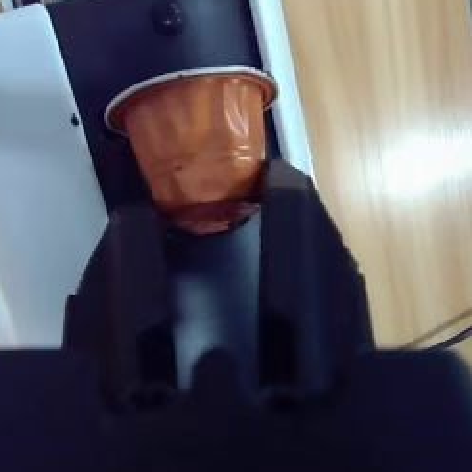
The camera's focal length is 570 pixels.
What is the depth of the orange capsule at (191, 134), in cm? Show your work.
Actual span ≈ 3.2 cm
Edge pixels: (191, 71), (191, 231)
Span in pixels = 231 − 71 = 160 px
Depth = focal length × actual span ÷ span in pixels = 570 × 3.2 ÷ 160 = 11.4 cm
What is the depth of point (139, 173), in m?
0.127
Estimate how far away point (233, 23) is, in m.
0.138
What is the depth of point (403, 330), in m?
0.476
